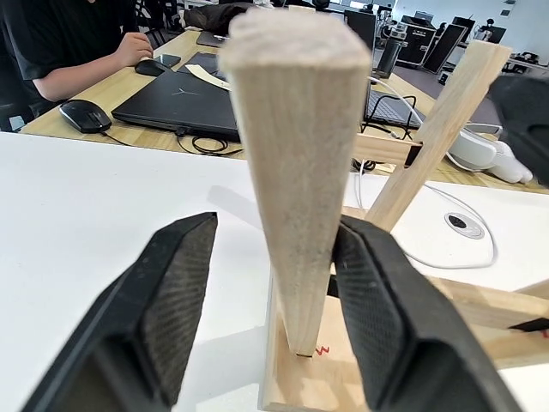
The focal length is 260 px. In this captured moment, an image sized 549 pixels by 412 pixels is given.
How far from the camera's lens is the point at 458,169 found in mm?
609

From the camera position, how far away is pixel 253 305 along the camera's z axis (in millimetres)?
263

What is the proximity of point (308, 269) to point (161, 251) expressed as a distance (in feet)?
0.16

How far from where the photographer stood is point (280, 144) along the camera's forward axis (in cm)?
6.2

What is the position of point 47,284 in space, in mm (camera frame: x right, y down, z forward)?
(-216, 69, 250)

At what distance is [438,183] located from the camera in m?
0.53

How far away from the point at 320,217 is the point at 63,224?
35.2cm

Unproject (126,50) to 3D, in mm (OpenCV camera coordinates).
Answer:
(-447, -496, 797)

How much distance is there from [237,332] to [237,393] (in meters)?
0.05

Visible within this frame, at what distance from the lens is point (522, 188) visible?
1.897 feet

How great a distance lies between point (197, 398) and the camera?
198 millimetres

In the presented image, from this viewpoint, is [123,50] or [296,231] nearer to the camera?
[296,231]

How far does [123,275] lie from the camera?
0.06 m

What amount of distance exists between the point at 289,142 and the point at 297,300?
7.3cm

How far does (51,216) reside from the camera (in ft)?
1.03

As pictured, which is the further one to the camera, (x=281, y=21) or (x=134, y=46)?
(x=134, y=46)

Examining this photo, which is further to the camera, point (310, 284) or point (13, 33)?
point (13, 33)
